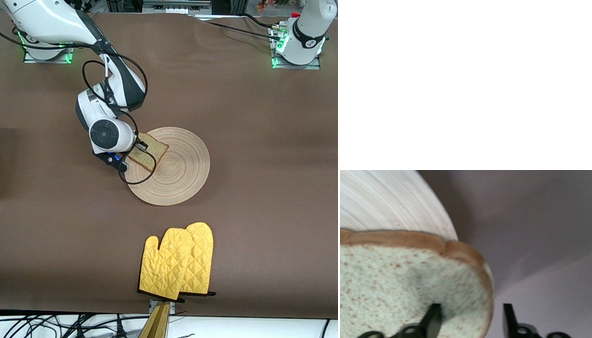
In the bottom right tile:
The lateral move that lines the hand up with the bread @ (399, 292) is 5 centimetres left.
